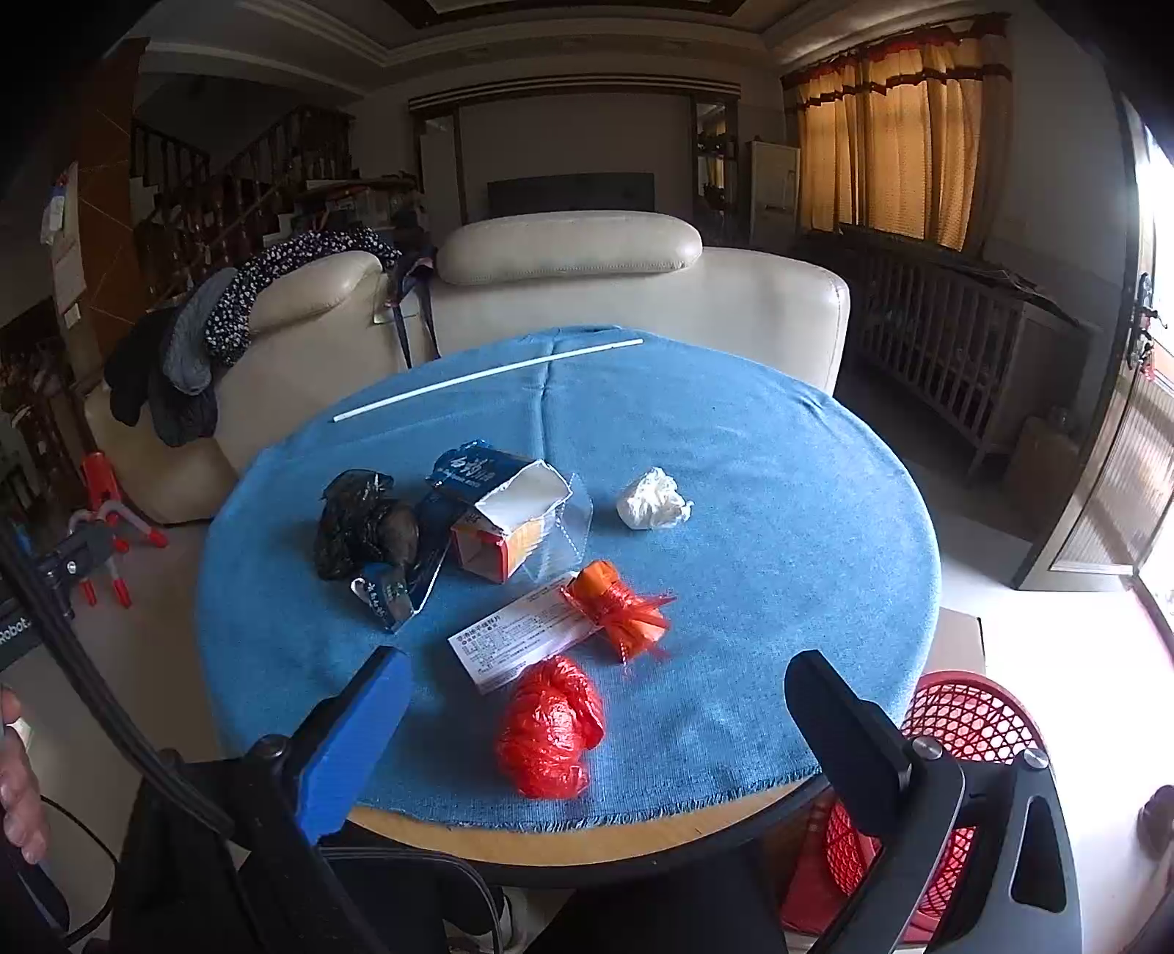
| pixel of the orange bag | x=616, y=605 |
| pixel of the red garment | Not in the image. |
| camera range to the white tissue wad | 380 mm. |
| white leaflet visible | True. |
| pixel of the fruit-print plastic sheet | Not in view. |
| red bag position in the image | x=551, y=722 |
